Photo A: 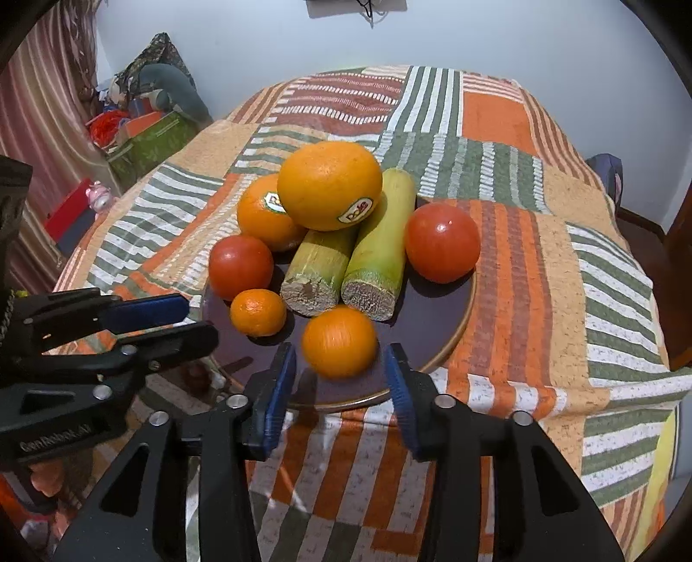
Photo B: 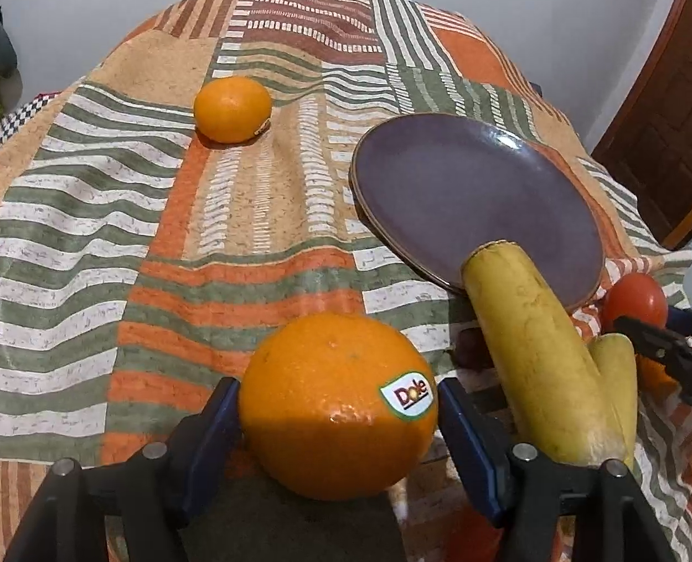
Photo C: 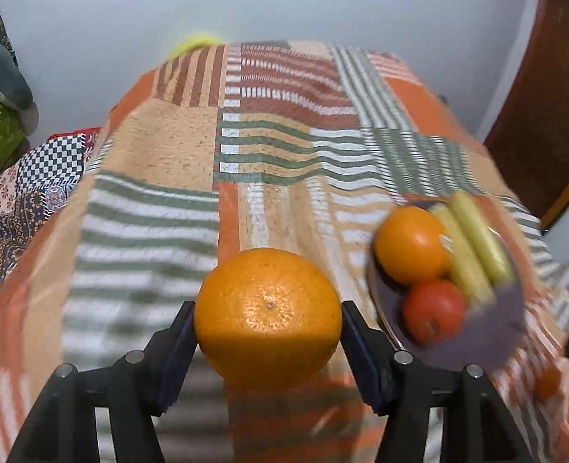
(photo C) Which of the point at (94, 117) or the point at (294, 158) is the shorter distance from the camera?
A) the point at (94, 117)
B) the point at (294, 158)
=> B)
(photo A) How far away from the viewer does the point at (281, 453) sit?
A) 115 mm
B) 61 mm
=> A)
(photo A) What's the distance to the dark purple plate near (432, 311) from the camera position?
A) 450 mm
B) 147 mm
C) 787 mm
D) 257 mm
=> B)
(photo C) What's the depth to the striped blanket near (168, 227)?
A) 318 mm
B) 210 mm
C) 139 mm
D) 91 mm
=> B)
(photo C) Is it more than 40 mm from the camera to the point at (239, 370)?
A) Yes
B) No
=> A)
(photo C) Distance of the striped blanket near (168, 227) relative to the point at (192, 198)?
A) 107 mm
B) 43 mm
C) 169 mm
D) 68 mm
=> B)
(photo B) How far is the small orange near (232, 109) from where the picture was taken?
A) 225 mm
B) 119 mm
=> A)
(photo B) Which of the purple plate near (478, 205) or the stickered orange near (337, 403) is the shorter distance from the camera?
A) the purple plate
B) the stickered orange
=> B)
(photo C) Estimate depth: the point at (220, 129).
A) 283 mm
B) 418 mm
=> A)
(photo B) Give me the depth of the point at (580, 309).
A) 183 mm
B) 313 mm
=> A)
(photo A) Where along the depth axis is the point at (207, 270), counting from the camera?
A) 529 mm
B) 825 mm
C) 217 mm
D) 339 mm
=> C)
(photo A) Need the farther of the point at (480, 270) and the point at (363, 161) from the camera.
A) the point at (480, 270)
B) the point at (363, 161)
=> A)
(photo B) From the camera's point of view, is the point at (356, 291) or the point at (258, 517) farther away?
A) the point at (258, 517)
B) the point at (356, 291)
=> B)
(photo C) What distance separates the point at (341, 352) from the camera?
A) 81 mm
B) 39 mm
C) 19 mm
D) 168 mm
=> D)
